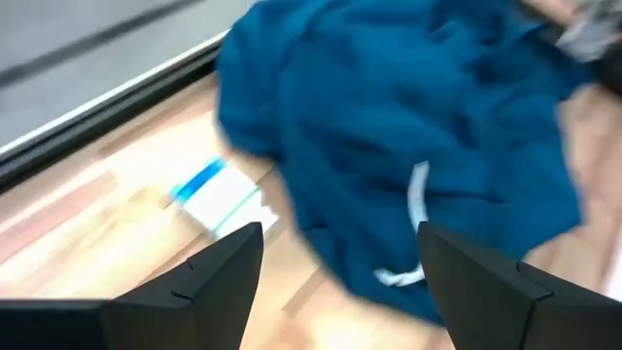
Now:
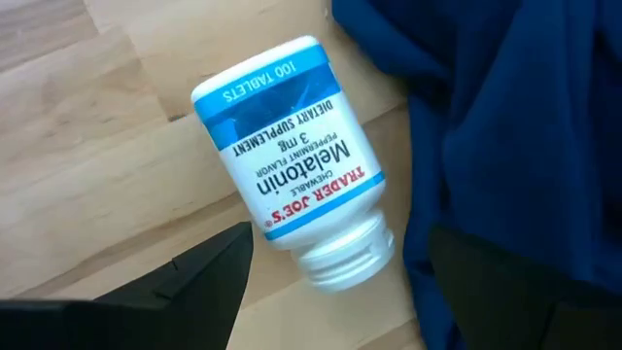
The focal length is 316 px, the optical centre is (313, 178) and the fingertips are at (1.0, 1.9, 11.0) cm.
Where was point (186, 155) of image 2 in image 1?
[174, 221]
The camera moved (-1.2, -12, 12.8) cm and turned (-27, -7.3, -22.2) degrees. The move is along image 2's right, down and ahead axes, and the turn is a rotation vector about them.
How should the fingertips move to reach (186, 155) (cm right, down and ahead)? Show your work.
Same point in image 1: (174, 221)
Lens distortion: small
Corrected for the turn = (174, 221) rotated by (27, 7.3, 22.2) degrees = (233, 21)
Parallax in y = 21 - 155 = -134 px
Pixels from centre = 21 - 178 = -157 px
Depth = (focal length * move down - pixels from centre * move ahead) / parallax = (316 * (-12) - (-157) * 12.8) / (-134) = (-3792 - (-2009.6)) / (-134) = -1782.4 / (-134) = 13.3 cm
Right of the camera = (x - centre x) * depth / focal length = (186 - 313) * 13.3 / 316 = -5.3 cm
Down from the camera = (y - centre y) * depth / focal length = (155 - 178) * 13.3 / 316 = -1.0 cm
From the fingertips = (right, down, depth) - fingertips = (-5.3, -1.0, 13.3) - (1.0, 1.9, 11.0) = (-6.3, -2.9, 2.3) cm
Between the fingers? no
